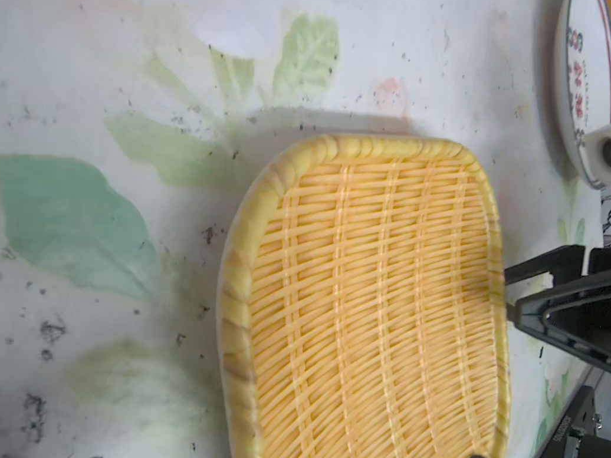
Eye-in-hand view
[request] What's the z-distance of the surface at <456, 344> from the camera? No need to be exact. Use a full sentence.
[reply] In this image, the depth of the surface at <456, 344> is roughly 233 millimetres.
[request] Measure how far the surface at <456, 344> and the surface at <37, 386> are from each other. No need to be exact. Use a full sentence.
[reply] The surface at <37, 386> lies at a distance from the surface at <456, 344> of about 209 millimetres.
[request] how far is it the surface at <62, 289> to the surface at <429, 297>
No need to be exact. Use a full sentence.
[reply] From the surface at <62, 289> to the surface at <429, 297> it is 177 millimetres.
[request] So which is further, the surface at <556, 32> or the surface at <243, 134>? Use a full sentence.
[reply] Of the surface at <556, 32> and the surface at <243, 134>, the one sitting further away is the surface at <556, 32>.
